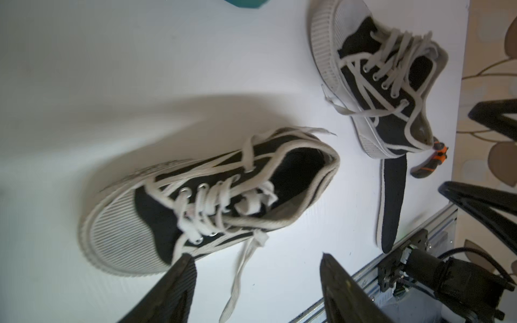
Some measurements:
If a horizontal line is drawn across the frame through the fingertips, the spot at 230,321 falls below it.
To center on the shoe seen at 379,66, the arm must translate right.
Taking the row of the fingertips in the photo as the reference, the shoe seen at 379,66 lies above it.
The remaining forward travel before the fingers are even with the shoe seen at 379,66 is 0.174 m.
